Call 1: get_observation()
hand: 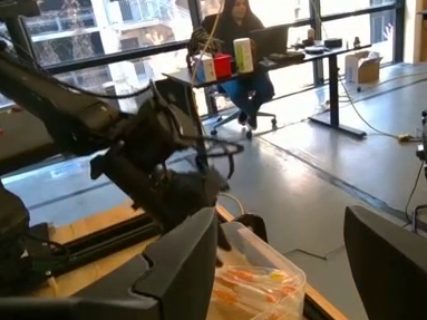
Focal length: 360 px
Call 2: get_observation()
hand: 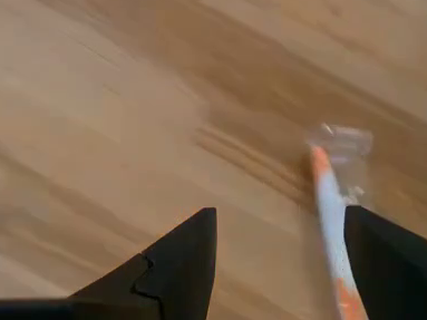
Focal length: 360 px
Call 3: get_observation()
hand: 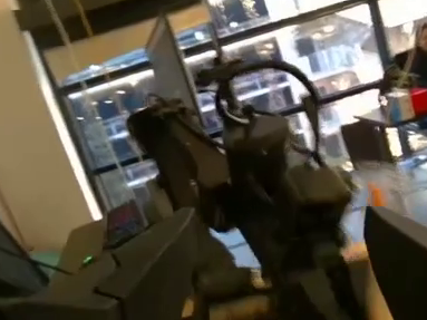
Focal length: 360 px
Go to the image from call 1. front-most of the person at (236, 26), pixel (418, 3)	the person at (236, 26)
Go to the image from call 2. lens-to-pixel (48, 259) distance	0.20 metres
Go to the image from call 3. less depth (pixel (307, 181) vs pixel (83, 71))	pixel (307, 181)
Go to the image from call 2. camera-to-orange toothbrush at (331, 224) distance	0.17 metres
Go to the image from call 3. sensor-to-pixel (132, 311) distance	0.06 metres
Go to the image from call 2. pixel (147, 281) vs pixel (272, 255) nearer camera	pixel (147, 281)
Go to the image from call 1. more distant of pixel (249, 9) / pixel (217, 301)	pixel (249, 9)
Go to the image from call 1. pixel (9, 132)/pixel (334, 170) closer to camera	pixel (9, 132)
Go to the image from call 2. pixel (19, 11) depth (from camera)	0.19 metres
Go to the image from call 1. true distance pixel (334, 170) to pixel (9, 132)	2.14 metres
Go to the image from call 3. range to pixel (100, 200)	3.71 metres
